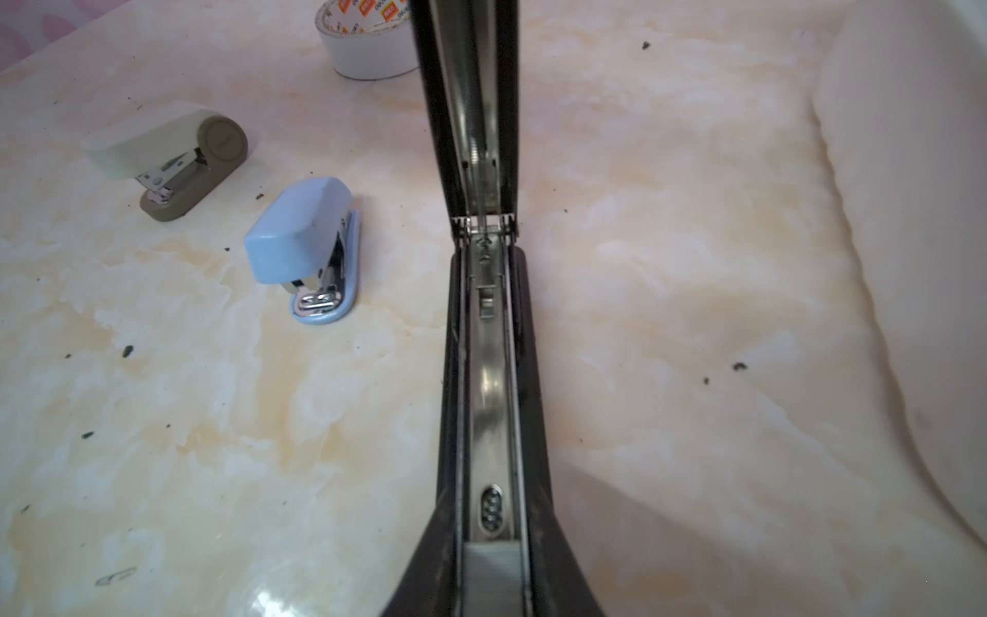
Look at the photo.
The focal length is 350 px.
Operator: Would the beige stapler located at (180, 146) lead if the beige stapler located at (180, 146) and the small blue stapler located at (303, 238) got reeled in toward the camera together?
Robot: No.
Operator: Suppose the lens is sharp at the distance of the small blue stapler located at (303, 238). Is the beige stapler located at (180, 146) blurry from being in front of the focus or behind the focus?
Robot: Behind the focus.
